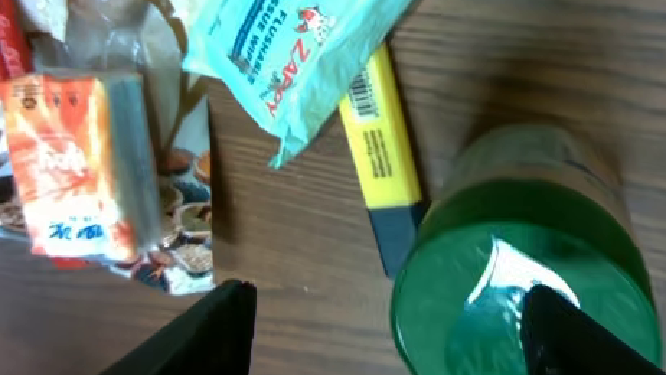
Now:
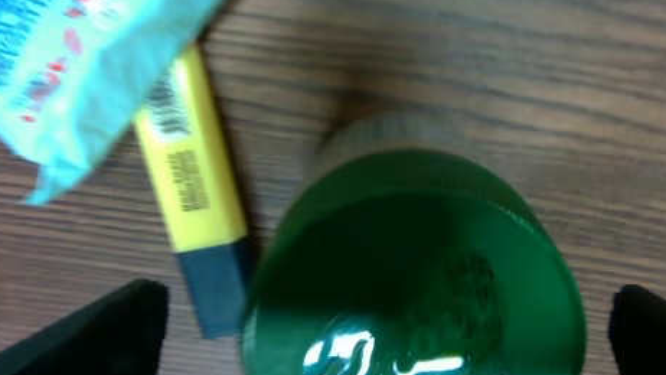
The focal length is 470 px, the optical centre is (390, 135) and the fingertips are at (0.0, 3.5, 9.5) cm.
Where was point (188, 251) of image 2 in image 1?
[375, 209]
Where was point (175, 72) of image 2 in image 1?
[369, 66]
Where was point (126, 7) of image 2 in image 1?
[336, 23]
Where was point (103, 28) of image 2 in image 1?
[320, 39]
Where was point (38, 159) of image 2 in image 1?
[275, 133]
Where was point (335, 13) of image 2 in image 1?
[501, 11]
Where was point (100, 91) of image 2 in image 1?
[317, 86]
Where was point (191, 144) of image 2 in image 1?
[379, 125]
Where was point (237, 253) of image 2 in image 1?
[413, 214]
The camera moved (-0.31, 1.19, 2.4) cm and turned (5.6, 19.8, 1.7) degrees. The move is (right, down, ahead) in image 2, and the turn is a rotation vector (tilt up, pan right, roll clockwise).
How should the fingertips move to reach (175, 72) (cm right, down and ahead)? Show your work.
Same point in image 1: (369, 66)
Lens distortion: small
Without the rotation = (369, 66) rotated by (-5.6, -19.8, -1.7) degrees = (196, 112)
Parallax in y = 112 - 72 = 40 px
Pixels from centre = 112 - 135 = -23 px
Depth = (focal length * move down - pixels from centre * move ahead) / parallax = (470 * 1.19 - (-23) * 2.4) / 40 = (559.3 - (-55.2)) / 40 = 614.5 / 40 = 15.4 cm
Right of the camera = (x - centre x) * depth / focal length = (175 - 390) * 15.4 / 470 = -7.0 cm
Down from the camera = (y - centre y) * depth / focal length = (72 - 135) * 15.4 / 470 = -2.1 cm
From the fingertips = (right, down, depth) - fingertips = (-7.0, -2.1, 15.4) - (0.0, 3.5, 9.5) = (-7.0, -5.6, 5.9) cm
Between the fingers? no
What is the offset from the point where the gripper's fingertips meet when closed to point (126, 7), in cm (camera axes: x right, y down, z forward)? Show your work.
Same point in image 1: (336, 23)
Lens distortion: small
Without the rotation = (336, 23) rotated by (-5.6, -19.8, -1.7) degrees = (157, 66)
Parallax in y = 66 - 7 = 59 px
Pixels from centre = 66 - 135 = -69 px
Depth = (focal length * move down - pixels from centre * move ahead) / parallax = (470 * 1.19 - (-69) * 2.4) / 59 = (559.3 - (-165.6)) / 59 = 724.9 / 59 = 12.3 cm
Right of the camera = (x - centre x) * depth / focal length = (126 - 390) * 12.3 / 470 = -6.9 cm
Down from the camera = (y - centre y) * depth / focal length = (7 - 135) * 12.3 / 470 = -3.3 cm
From the fingertips = (right, down, depth) - fingertips = (-6.9, -3.3, 12.3) - (0.0, 3.5, 9.5) = (-6.9, -6.8, 2.8) cm
Between the fingers? no
